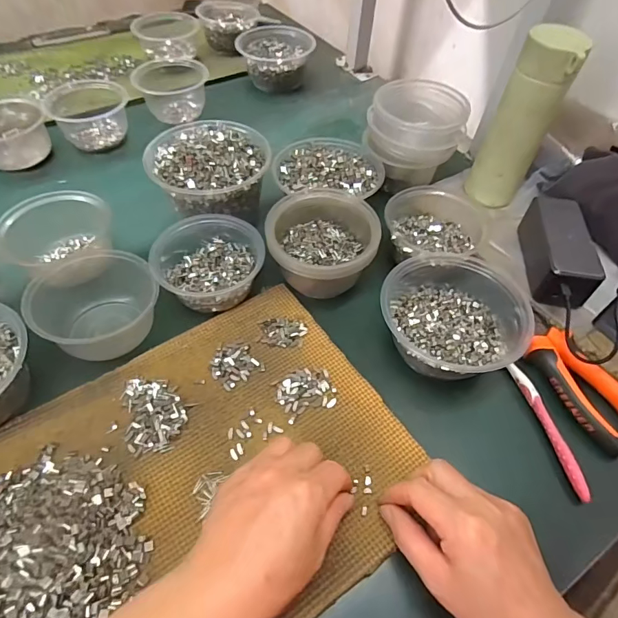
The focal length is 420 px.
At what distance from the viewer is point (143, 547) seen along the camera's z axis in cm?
31.0

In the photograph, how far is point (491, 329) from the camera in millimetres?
424

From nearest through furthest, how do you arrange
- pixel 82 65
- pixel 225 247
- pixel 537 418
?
1. pixel 537 418
2. pixel 225 247
3. pixel 82 65

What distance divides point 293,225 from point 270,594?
34.8cm

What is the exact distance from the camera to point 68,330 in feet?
1.38

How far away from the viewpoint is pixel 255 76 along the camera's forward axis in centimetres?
73.3

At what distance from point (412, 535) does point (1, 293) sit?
18.87 inches

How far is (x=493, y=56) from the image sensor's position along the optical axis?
646 millimetres

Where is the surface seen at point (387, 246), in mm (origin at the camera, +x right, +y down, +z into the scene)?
(88, -70, 473)

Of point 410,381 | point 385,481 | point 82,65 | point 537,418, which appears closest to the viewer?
point 385,481

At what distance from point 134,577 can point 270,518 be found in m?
0.13

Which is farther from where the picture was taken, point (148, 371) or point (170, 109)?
point (170, 109)

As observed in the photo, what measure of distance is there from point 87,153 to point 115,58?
10.72 inches

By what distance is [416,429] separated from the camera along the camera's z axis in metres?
0.42

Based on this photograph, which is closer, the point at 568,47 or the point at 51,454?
the point at 51,454

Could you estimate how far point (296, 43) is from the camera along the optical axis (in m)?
0.74

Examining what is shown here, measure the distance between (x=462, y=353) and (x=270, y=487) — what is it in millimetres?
233

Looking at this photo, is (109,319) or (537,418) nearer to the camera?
(537,418)

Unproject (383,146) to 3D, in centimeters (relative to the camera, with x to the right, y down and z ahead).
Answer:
(9.3, -20.2, 52.6)

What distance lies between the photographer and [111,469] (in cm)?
34.2

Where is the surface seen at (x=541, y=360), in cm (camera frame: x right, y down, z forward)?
(22.5, 5.0, 40.7)

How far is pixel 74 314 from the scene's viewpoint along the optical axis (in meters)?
0.43

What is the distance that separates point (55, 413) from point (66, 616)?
16.0cm
